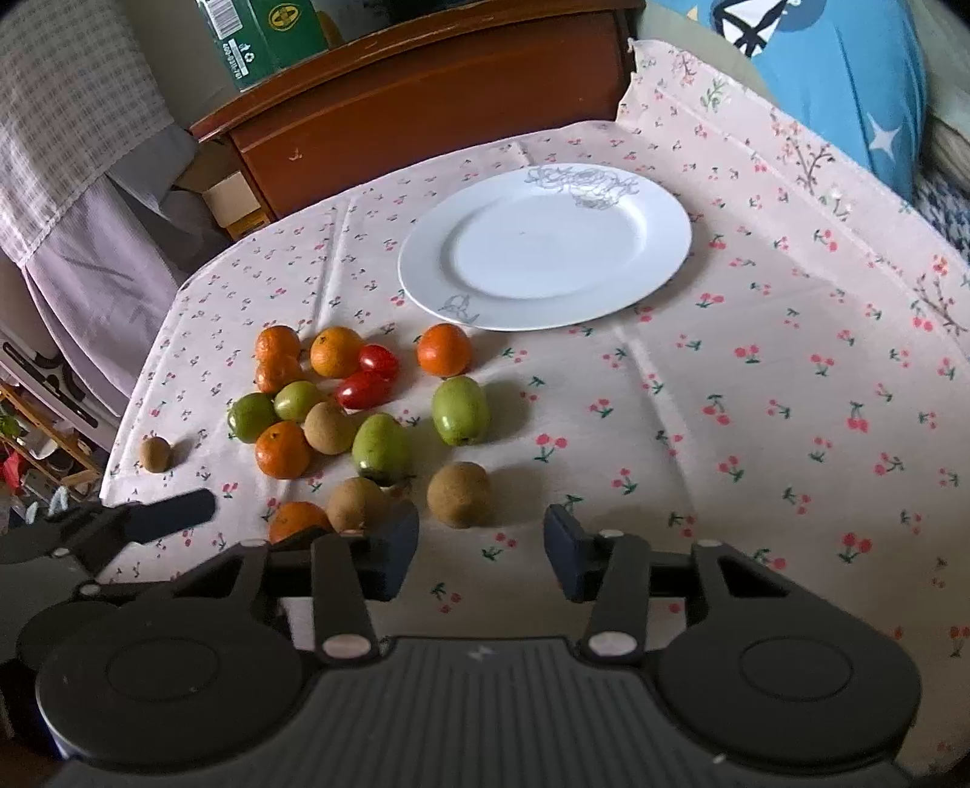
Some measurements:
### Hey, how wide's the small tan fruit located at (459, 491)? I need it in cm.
2.7

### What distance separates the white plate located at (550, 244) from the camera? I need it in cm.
29.2

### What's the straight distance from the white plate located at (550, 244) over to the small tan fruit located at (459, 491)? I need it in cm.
19.3

